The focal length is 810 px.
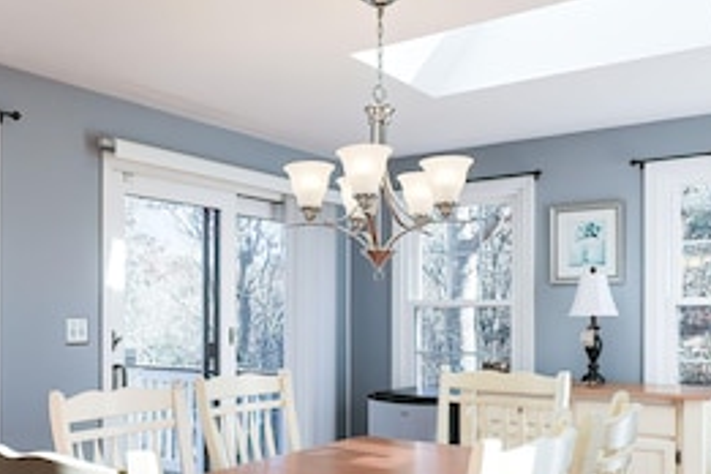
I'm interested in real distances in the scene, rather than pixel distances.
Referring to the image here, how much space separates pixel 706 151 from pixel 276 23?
101 inches

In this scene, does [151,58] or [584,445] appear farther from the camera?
[151,58]

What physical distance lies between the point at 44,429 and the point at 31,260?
28.8 inches

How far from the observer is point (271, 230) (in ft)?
16.5

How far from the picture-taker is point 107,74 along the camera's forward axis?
3494mm

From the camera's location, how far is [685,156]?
177 inches

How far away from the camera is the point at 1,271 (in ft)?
10.5

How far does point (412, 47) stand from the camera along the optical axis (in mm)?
3845

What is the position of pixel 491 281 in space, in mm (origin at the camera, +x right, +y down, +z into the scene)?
(816, 296, 5109)

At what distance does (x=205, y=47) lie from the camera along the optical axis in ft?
10.6

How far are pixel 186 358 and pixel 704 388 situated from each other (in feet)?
8.86

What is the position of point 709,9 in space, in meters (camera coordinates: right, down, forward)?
(1.31, -0.84, 3.32)

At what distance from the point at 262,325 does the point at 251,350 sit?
19 centimetres

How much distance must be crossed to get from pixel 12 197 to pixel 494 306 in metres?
2.97

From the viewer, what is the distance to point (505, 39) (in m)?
3.95

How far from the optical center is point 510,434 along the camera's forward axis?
3.16 metres

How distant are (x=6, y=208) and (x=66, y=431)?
1401mm

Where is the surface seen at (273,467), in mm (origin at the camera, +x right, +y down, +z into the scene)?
(-278, 766, 2601)

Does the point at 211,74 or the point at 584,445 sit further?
the point at 211,74

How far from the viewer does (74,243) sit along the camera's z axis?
3.53m

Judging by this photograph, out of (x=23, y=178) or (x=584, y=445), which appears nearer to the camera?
(x=584, y=445)
